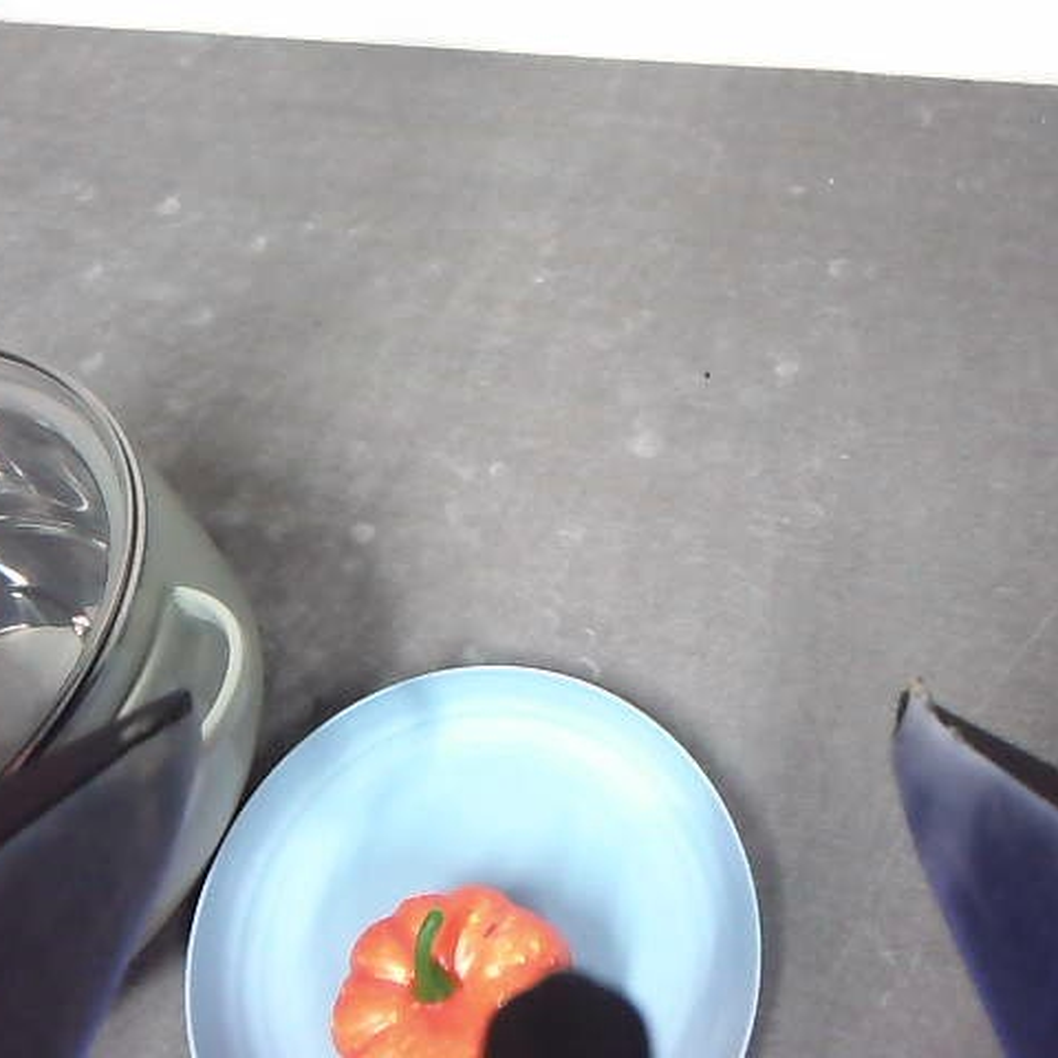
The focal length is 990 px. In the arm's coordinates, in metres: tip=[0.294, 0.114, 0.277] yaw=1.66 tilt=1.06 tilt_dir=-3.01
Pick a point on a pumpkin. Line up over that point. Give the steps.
Pumpkin: pixel (448, 970)
Going straight down, the gripper lands: below the image
Error right in the image ≈ -0.042 m
Error up in the image ≈ 0.025 m
Image right, in the arm's axes = (cos(yaw), sin(yaw)) = (cos(1.66), sin(1.66)) = (-0.089, 0.996)
Image up, in the arm's axes = (-sin(yaw), cos(yaw)) = (-0.996, -0.089)
Move = error right * image right + error up * image up = -0.042 * (-0.089, 0.996) + 0.025 * (-0.996, -0.089) = (-0.021, -0.044) m
New position = tip + move = (0.294, 0.114) + (-0.021, -0.044) = (0.273, 0.070) m
Distance to move = sqrt((-0.021)^2 + (-0.044)^2) = 0.049 m
Lined up before the move (within 0.02 m)? 0.049 >= 0.02, so no
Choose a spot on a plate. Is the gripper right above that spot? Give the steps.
Plate: pixel (490, 796)
Going straight down, the gripper lands: below the image
Error right in the image ≈ -0.037 m
Error up in the image ≈ 0.103 m
Image right, in the arm's axes = (cos(yaw), sin(yaw)) = (cos(1.66), sin(1.66)) = (-0.089, 0.996)
Image up, in the arm's axes = (-sin(yaw), cos(yaw)) = (-0.996, -0.089)
Move = error right * image right + error up * image up = -0.037 * (-0.089, 0.996) + 0.103 * (-0.996, -0.089) = (-0.099, -0.046) m
New position = tip + move = (0.294, 0.114) + (-0.099, -0.046) = (0.195, 0.068) m
Distance to move = sqrt((-0.099)^2 + (-0.046)^2) = 0.109 m
Lined up (within 0.02 m)? 0.109 >= 0.02, so no
